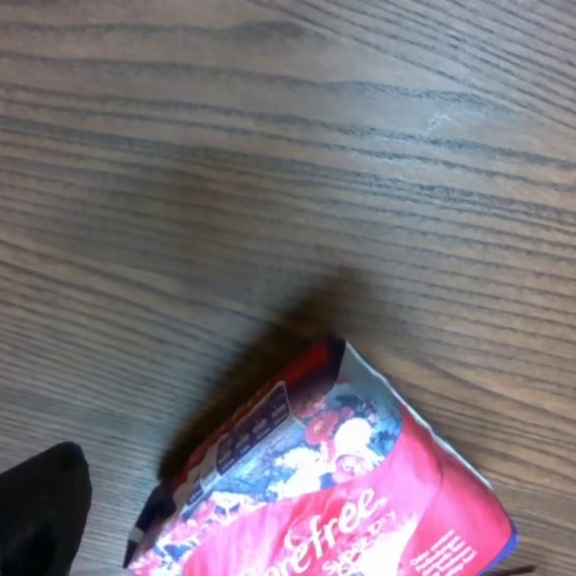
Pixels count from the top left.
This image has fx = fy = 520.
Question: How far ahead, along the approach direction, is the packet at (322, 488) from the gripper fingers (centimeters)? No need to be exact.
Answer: 7

